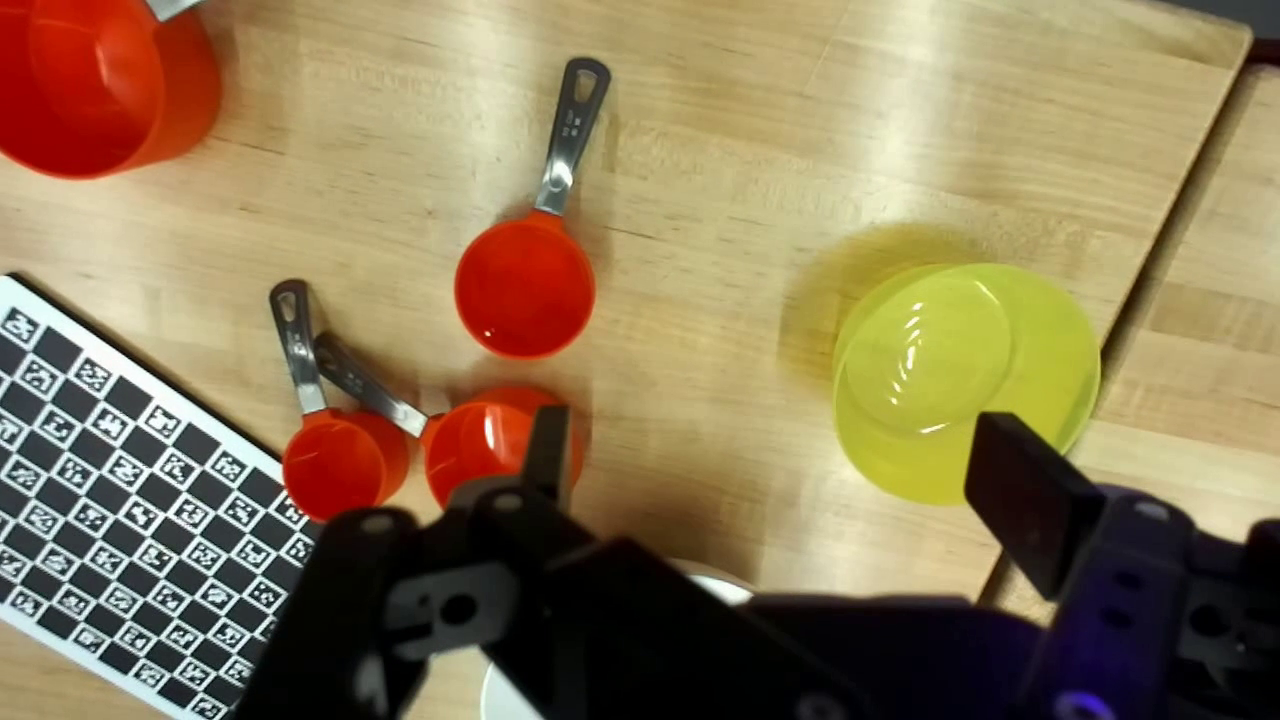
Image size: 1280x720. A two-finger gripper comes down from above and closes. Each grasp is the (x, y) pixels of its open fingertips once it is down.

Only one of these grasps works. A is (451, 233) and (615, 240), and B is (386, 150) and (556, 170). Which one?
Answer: A

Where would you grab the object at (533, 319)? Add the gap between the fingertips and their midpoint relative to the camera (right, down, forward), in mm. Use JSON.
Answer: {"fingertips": [[463, 219], [617, 297]], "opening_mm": 82, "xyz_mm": [-48, -50, 353]}

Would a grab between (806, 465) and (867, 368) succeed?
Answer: Yes

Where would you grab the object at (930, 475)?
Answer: [[855, 478], [891, 422]]

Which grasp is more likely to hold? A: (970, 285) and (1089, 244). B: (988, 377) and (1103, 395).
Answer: B

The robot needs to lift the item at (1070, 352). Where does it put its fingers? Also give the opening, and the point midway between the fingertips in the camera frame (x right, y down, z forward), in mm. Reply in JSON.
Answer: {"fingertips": [[968, 295], [991, 233]], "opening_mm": 31, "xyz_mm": [162, -47, 351]}

